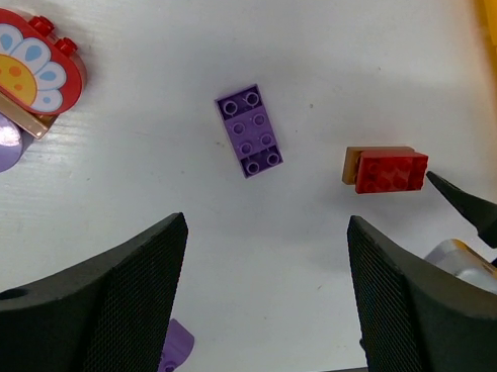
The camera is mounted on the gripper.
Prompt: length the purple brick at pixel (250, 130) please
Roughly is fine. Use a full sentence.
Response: Tip to tip, the purple brick at pixel (250, 130) measures about 6 cm.

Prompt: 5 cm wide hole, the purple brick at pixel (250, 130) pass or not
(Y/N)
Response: Y

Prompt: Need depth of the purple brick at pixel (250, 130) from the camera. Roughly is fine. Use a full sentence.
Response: The camera sees the purple brick at pixel (250, 130) at a depth of 28 cm.

